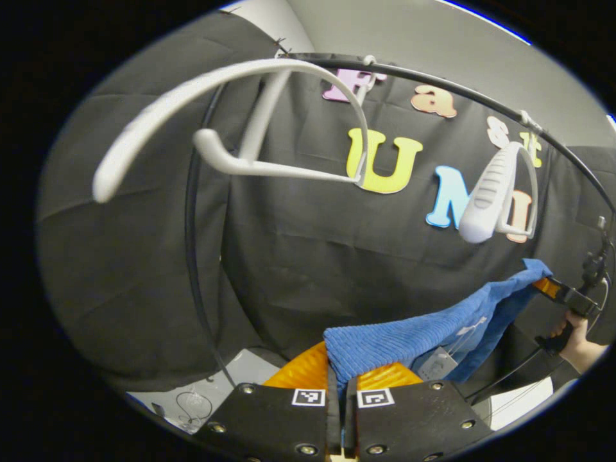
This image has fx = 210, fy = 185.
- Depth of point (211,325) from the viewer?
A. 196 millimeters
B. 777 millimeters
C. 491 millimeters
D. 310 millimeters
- B
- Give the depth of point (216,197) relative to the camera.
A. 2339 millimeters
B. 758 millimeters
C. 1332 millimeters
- B
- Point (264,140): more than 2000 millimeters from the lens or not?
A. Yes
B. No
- B
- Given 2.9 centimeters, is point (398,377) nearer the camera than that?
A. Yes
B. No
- B
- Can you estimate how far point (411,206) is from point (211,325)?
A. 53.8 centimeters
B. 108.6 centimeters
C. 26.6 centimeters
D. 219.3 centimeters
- B
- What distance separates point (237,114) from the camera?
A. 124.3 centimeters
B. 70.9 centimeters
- B
